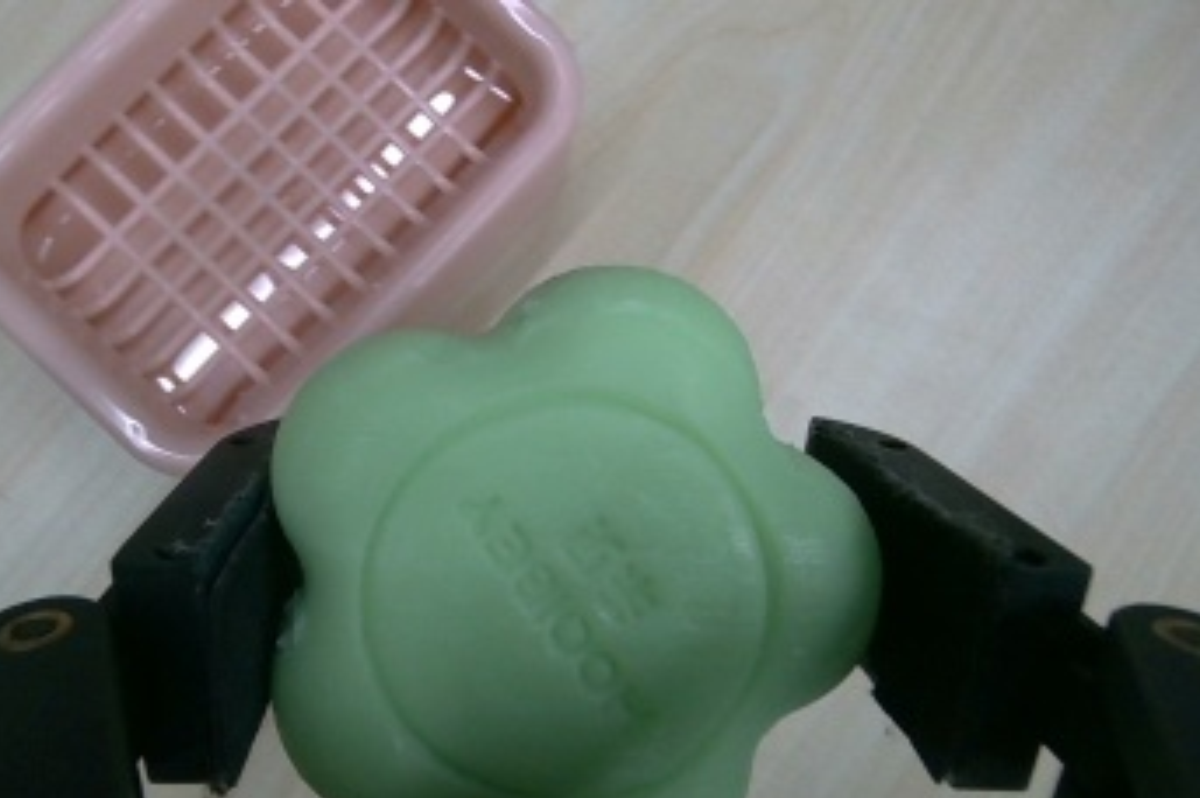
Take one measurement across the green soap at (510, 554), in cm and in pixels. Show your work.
Physical size ~ 5.9 cm
Endpoints: (299, 554), (876, 554)
Apparent size = 876 - 299 = 577 px
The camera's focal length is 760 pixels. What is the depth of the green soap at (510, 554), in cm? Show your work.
Distance = focal length * physical size / apparent size = 760 * 5.9 / 577 = 7.8 cm
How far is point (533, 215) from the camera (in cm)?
17.8
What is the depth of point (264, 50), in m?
0.17
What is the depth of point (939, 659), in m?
0.07
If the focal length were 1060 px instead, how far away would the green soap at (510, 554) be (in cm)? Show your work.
Distance = focal length * physical size / apparent size = 1060 * 5.9 / 577 = 10.8 cm
